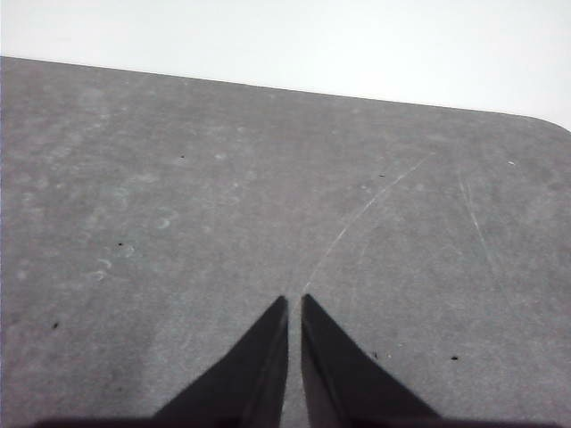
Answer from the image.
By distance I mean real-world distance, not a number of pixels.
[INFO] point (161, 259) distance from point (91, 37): 48 cm
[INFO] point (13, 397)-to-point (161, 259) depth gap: 10 cm
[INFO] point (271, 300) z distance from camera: 28 cm
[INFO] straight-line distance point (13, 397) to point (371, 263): 25 cm
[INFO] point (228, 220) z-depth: 35 cm
